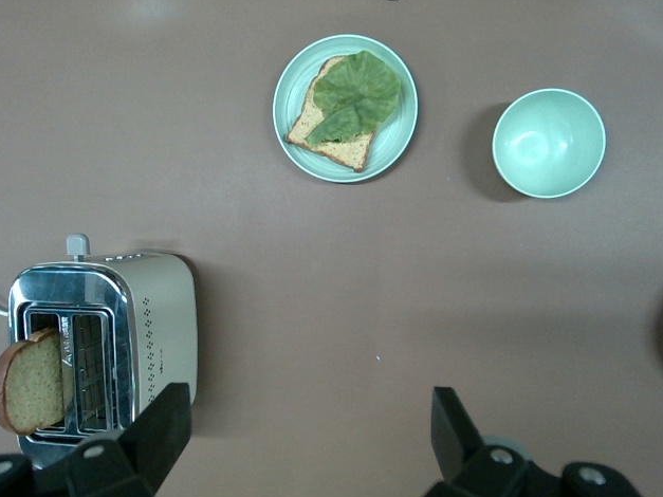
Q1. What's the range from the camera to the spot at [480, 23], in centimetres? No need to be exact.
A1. 55

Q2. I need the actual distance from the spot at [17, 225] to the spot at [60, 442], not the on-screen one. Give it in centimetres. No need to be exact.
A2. 36

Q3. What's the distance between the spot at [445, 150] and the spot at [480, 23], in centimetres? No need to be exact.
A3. 18

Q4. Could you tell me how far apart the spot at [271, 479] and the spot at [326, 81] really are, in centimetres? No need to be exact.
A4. 60

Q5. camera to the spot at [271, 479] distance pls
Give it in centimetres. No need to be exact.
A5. 63

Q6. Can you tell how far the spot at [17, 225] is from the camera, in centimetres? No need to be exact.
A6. 65

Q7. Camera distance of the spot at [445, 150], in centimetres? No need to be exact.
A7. 57

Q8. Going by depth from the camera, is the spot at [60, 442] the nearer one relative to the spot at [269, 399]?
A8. Yes.

